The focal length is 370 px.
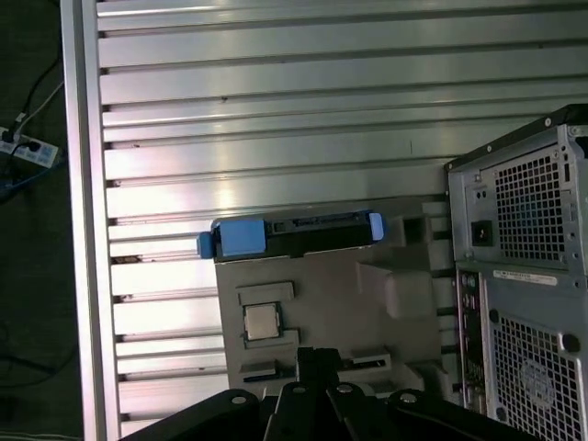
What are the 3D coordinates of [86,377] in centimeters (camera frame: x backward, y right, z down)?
(-36.7, -20.9, 15.5)

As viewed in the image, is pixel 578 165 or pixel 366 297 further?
pixel 366 297

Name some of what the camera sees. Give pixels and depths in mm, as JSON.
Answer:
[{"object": "small chip", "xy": [262, 322], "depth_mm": 358}]

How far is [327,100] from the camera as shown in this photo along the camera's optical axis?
1.271 feet

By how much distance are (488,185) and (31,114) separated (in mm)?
1419

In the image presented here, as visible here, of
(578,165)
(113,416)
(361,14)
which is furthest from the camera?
(361,14)

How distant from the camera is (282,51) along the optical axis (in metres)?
0.39

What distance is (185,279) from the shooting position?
37.5 cm

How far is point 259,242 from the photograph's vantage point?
0.22m

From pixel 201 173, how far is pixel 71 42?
195 millimetres

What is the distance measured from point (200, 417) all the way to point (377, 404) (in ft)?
0.16

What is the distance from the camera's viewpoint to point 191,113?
0.38m

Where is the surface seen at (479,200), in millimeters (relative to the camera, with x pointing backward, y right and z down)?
(-346, 179, -23)

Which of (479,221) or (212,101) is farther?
(212,101)

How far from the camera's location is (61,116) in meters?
1.22

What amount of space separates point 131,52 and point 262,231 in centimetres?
29.2

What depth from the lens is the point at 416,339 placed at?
0.37m

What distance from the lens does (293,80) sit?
1.271 feet
